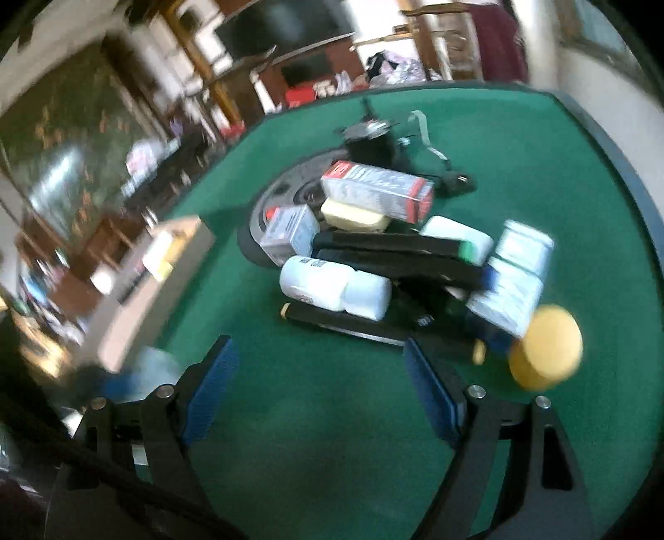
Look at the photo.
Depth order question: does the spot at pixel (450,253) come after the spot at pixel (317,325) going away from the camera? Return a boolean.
false
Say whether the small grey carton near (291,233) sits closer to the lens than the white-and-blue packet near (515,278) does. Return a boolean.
false
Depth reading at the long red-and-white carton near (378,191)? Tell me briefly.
0.200 metres.
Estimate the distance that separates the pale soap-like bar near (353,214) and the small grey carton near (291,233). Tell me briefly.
Around 0.059 metres, point to point.
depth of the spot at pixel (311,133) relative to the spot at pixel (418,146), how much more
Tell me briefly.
Just about 0.166 metres.
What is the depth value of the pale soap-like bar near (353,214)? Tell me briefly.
Its depth is about 0.230 metres.
